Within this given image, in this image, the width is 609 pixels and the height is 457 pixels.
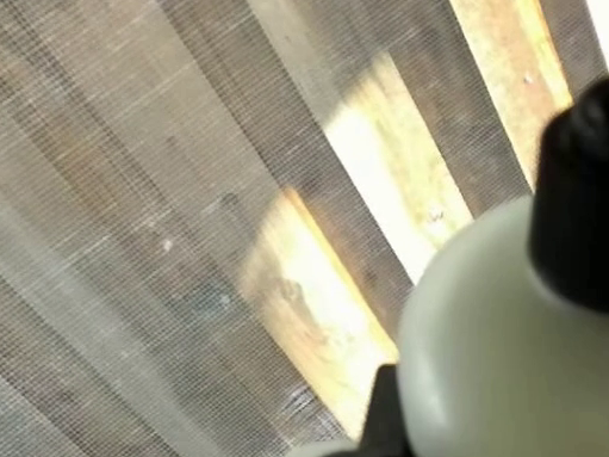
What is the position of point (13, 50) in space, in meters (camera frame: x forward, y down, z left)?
(0.250, -0.046, 0.076)

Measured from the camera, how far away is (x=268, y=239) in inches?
11.56

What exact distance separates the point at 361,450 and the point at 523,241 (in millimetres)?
38

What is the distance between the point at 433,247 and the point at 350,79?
7.1 cm

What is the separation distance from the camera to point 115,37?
10.21 inches

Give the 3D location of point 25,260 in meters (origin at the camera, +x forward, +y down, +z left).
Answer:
(0.266, 0.010, 0.080)

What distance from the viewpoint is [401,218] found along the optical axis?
312mm

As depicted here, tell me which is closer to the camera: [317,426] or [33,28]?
[33,28]

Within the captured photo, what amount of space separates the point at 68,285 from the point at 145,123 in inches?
2.11

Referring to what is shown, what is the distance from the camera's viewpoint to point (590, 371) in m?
0.11

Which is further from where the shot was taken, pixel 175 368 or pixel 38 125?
pixel 175 368

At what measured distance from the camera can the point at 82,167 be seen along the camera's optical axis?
10.45 inches

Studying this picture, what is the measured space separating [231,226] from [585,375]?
18.7 cm

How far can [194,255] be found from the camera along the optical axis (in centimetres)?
28.5

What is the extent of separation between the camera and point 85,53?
258mm

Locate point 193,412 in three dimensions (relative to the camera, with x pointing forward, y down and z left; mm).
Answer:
(300, 63, 37)

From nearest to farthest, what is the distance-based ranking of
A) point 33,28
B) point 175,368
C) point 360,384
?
point 33,28 → point 175,368 → point 360,384

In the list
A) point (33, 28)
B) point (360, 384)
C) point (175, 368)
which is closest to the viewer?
point (33, 28)

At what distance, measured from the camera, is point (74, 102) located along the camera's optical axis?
0.853 feet

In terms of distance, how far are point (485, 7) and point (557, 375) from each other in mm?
216

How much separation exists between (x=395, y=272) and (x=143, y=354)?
93mm

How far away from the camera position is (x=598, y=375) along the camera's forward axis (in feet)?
0.36

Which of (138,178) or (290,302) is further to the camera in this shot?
(290,302)
